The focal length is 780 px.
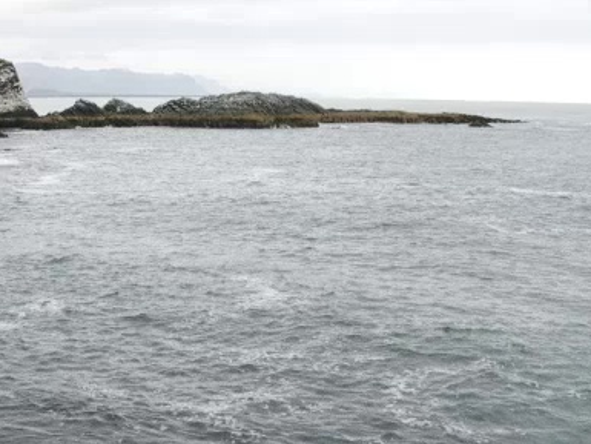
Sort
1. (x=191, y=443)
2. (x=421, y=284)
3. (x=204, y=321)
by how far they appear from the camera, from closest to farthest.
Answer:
(x=191, y=443)
(x=204, y=321)
(x=421, y=284)

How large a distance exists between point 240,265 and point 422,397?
2107 centimetres

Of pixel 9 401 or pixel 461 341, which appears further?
pixel 461 341

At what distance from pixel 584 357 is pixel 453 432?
9.86 meters

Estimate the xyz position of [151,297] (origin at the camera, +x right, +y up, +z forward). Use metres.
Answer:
(-7.38, -3.85, 39.23)

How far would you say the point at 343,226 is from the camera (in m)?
61.6

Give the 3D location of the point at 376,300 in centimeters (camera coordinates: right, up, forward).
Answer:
(409, -398, 3988)

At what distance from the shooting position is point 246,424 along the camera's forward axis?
24.7 meters

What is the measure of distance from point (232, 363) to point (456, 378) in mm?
8452

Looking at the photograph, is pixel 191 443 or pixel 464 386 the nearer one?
pixel 191 443

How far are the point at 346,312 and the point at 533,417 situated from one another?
12.4 metres

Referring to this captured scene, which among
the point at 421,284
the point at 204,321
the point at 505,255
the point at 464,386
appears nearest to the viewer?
the point at 464,386

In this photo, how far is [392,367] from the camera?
3044cm

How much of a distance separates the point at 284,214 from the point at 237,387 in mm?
39704

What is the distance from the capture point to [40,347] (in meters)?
31.2

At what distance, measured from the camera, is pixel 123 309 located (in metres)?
37.0

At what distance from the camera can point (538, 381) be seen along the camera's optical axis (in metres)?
29.5

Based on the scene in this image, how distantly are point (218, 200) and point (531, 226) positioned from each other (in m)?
28.0

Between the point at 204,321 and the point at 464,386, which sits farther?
the point at 204,321

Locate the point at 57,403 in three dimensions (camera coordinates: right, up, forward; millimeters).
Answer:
(-8109, -6191, 25763)

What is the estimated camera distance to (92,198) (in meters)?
72.8

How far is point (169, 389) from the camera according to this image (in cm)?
2740

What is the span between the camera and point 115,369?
1148 inches
